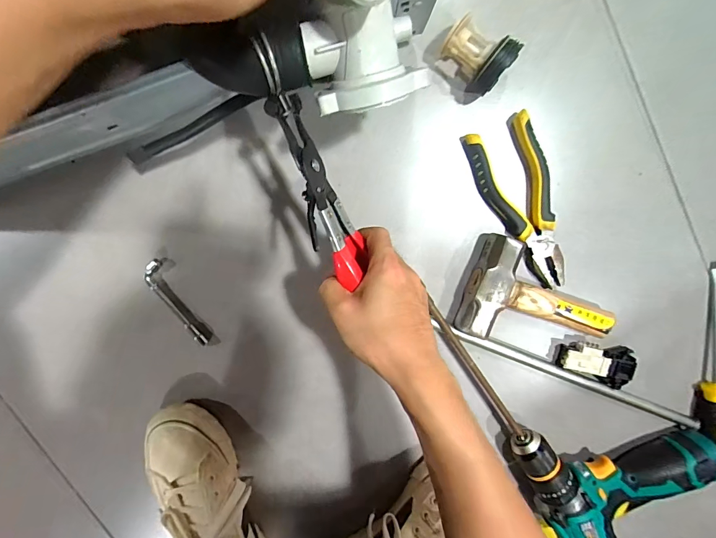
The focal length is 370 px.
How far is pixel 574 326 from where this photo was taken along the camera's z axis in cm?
40.9

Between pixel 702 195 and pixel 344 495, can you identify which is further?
pixel 702 195

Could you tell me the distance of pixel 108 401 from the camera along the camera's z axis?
451mm

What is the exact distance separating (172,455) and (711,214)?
749mm

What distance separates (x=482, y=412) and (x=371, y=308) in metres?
0.276

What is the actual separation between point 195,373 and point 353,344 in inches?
9.95

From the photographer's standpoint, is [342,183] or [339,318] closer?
[339,318]

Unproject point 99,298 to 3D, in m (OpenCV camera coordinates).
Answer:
(-0.293, 0.033, 0.420)

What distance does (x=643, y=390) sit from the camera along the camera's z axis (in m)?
0.515

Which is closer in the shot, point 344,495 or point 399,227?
point 399,227

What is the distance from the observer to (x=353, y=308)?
0.274 m

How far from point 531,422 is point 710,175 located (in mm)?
459

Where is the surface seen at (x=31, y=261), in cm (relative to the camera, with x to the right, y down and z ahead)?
(-36.8, -0.9, 41.8)

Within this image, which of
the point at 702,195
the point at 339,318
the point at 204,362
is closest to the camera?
the point at 339,318

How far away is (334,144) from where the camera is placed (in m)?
0.394

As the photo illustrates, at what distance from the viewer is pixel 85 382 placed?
1.456ft

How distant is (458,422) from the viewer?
0.252 meters

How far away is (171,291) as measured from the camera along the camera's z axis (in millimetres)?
419

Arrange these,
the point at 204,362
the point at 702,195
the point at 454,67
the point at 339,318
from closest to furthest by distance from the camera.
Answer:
the point at 339,318, the point at 454,67, the point at 204,362, the point at 702,195

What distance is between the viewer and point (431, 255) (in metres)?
0.417

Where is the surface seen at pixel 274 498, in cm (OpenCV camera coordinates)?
(-10.5, 28.7, 46.3)

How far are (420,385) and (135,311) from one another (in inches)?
13.22

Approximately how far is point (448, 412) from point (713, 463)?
1.275ft
